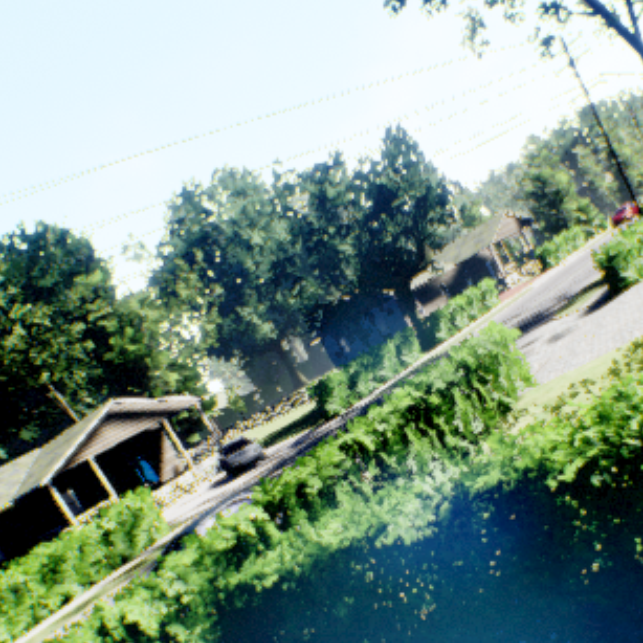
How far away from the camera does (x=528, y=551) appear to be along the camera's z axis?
5975 mm

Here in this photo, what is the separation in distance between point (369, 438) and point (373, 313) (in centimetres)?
4850

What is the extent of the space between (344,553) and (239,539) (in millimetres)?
3205

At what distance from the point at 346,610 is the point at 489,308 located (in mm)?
45730

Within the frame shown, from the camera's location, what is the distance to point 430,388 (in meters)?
14.0

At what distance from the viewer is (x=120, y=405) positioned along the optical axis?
39.6 meters

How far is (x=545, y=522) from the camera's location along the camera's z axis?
586cm

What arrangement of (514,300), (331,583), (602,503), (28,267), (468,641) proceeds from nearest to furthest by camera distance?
1. (602,503)
2. (468,641)
3. (331,583)
4. (514,300)
5. (28,267)

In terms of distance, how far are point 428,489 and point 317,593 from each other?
8.52ft

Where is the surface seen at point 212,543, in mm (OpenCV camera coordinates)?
(-1531, 3243, 9576)

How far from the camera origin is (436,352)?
131 feet

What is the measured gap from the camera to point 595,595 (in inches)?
214

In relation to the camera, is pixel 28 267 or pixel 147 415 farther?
pixel 28 267

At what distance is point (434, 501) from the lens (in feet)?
21.0

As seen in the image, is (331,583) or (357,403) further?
(357,403)

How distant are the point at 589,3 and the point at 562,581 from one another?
104 ft

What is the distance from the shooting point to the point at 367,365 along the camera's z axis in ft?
129

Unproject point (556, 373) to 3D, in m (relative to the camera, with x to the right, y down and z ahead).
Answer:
(6.18, 1.41, 16.87)

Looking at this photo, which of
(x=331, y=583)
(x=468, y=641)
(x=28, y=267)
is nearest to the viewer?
(x=468, y=641)

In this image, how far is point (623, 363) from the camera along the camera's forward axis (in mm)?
12732

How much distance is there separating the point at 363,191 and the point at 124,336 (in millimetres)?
32132

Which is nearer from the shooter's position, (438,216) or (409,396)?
(409,396)

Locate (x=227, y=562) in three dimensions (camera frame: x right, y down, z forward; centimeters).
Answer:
(-132, 350, 947)
